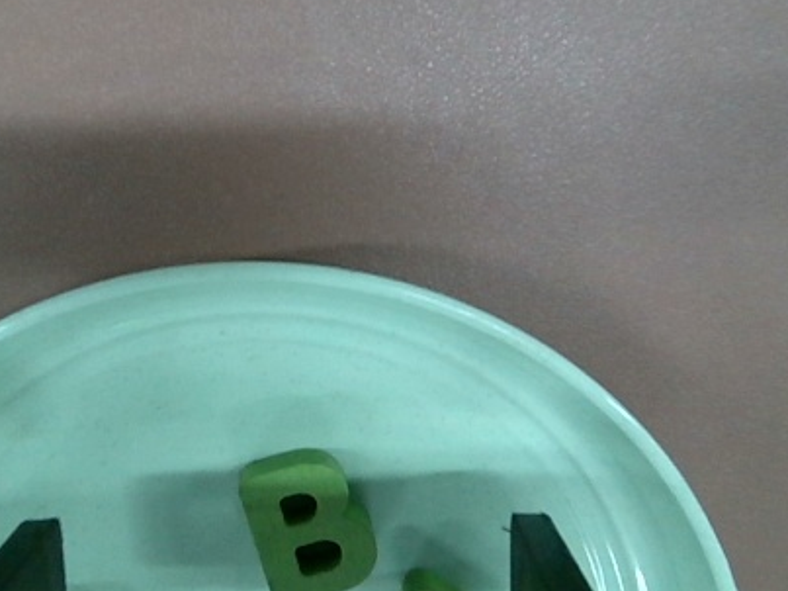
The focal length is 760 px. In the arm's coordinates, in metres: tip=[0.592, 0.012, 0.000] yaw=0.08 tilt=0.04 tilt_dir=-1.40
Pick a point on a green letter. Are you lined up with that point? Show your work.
Green letter: pixel (313, 535)
Spot straight below the gripper: (286, 529)
Offset right in the image: about 0.006 m
Offset up in the image: about 0.003 m
Image right, in the arm's axes = (cos(yaw), sin(yaw)) = (cos(0.08), sin(0.08)) = (0.997, 0.080)
Image up, in the arm's axes = (-sin(yaw), cos(yaw)) = (-0.080, 0.997)
Move = offset right * image right + offset up * image up = 0.006 * (0.997, 0.080) + 0.003 * (-0.080, 0.997) = (0.006, 0.003) m
New position = tip + move = (0.592, 0.012) + (0.006, 0.003) = (0.598, 0.015) m
Length of the move = sqrt(0.006^2 + 0.003^2) = 0.007 m
Lined up (within 0.02 m)? 0.007 < 0.02, so yes
